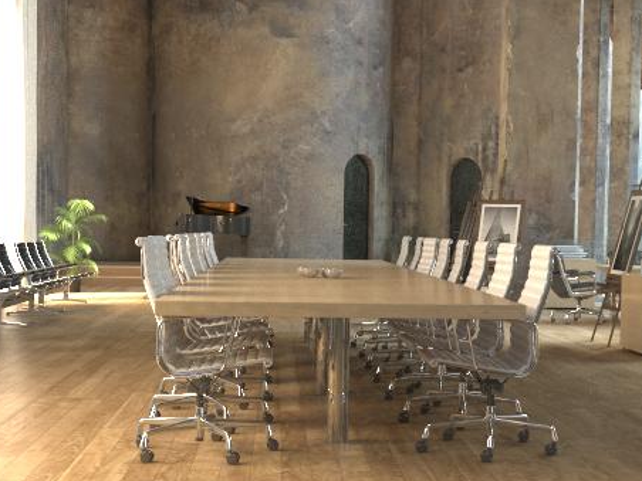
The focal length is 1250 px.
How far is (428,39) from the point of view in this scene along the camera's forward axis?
26.7 metres

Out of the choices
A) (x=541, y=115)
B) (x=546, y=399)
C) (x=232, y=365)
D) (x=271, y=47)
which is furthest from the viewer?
(x=271, y=47)

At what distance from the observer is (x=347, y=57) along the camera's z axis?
25.4 m

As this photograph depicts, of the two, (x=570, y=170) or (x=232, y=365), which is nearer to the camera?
(x=232, y=365)

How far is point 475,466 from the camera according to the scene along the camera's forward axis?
567 centimetres

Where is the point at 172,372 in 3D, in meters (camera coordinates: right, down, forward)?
(-0.67, 0.60, 5.77)

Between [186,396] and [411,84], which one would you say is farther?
[411,84]

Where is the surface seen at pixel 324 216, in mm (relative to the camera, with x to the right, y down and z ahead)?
(89, -476, 25229)

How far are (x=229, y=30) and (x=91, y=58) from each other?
2.73 m

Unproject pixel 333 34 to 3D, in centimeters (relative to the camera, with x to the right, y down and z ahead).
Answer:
(27, -408, 2527)

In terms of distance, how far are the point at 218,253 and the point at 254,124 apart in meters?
2.65

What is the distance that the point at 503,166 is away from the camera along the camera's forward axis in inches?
681

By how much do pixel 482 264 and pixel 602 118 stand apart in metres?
12.7

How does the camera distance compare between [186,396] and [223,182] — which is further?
[223,182]

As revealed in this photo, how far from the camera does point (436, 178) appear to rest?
26354 mm

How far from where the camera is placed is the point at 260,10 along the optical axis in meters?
25.0

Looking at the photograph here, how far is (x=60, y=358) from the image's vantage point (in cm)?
1028

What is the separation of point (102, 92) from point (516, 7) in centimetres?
992

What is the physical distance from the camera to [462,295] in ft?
20.2

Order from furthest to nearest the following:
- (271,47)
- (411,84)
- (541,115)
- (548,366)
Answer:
1. (411,84)
2. (271,47)
3. (541,115)
4. (548,366)

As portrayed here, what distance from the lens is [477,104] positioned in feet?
83.9

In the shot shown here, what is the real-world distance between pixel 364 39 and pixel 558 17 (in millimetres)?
7593

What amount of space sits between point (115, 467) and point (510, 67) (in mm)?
13984
